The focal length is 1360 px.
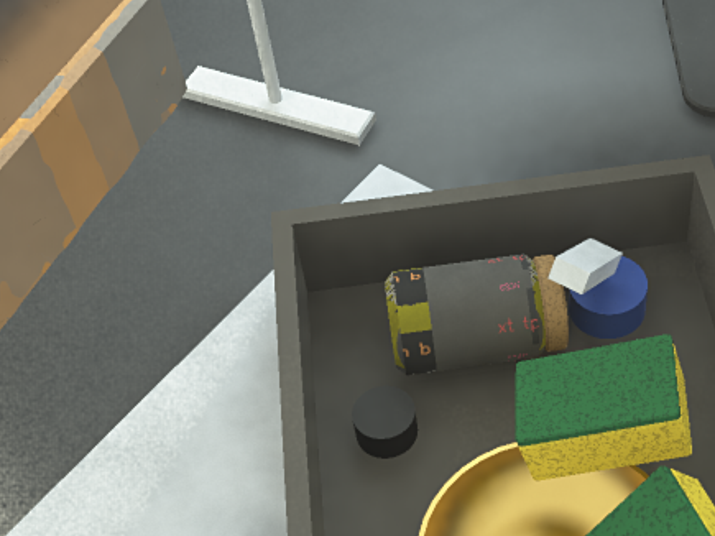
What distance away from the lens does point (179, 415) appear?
91.3 centimetres

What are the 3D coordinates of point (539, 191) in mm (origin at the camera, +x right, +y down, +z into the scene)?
(122, -51, 904)

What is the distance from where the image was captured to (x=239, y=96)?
1091 mm

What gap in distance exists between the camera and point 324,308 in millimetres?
953

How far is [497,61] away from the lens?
1104 mm

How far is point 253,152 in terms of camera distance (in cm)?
106.6

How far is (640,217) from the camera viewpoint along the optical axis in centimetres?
93.1

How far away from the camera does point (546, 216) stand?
923 mm

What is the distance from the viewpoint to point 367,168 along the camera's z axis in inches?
41.00

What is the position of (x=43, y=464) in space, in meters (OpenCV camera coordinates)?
(-0.202, 0.127, 0.901)

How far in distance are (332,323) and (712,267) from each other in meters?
0.262
